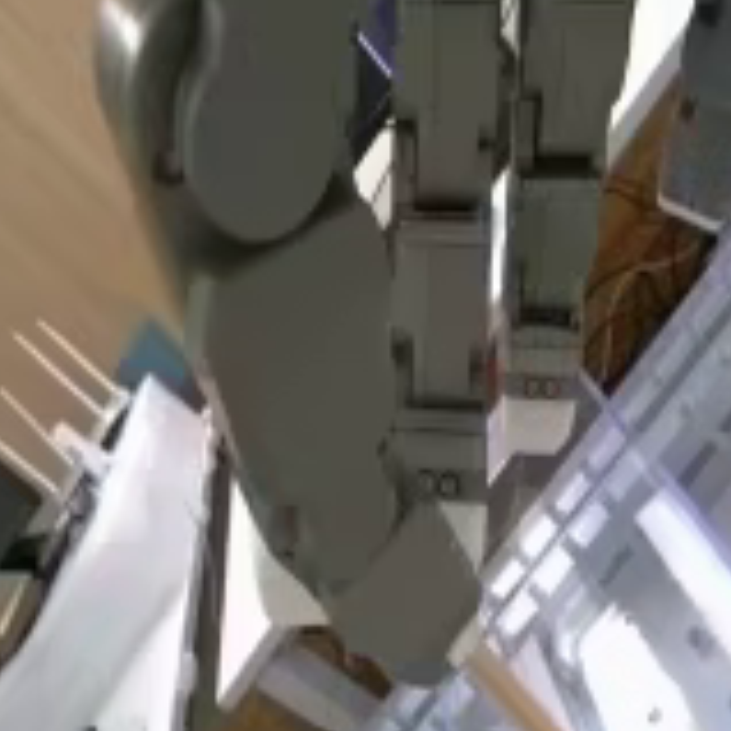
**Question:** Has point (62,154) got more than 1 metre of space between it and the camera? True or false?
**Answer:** True

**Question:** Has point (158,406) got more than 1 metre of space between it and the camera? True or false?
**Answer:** True

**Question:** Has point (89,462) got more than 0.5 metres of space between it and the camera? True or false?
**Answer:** True

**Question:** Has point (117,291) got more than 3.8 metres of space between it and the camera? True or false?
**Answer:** False

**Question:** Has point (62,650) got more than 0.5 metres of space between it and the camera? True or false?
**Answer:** True

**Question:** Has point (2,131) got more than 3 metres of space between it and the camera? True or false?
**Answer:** False

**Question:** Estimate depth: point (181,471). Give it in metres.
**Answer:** Somewhere near 1.14 metres.

